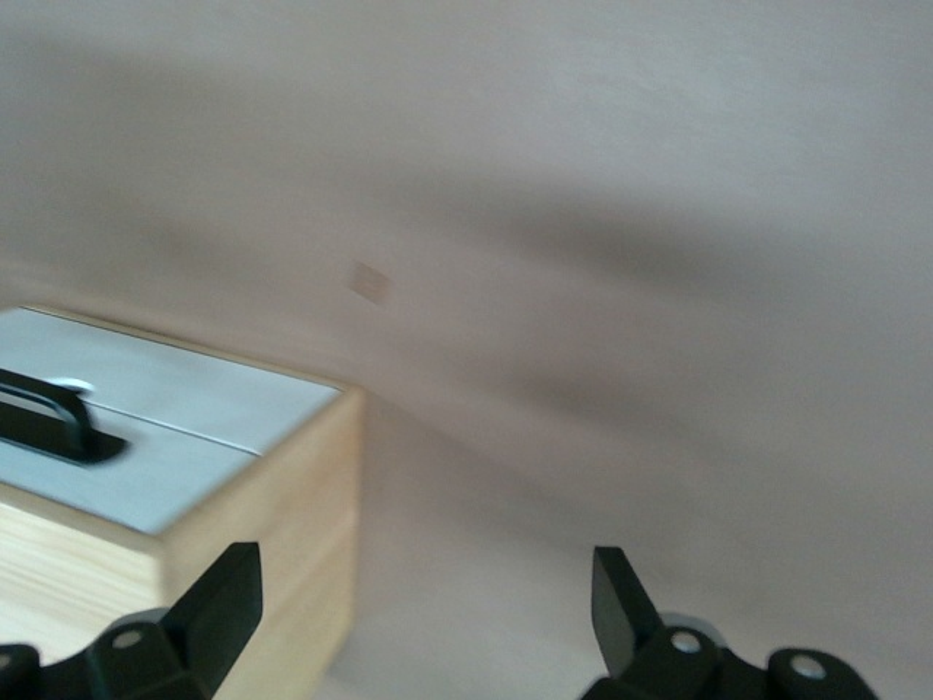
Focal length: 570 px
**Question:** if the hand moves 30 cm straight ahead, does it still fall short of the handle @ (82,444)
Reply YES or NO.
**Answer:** NO

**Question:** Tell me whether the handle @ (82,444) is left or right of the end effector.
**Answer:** left

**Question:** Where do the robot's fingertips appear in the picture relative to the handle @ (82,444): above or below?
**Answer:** below

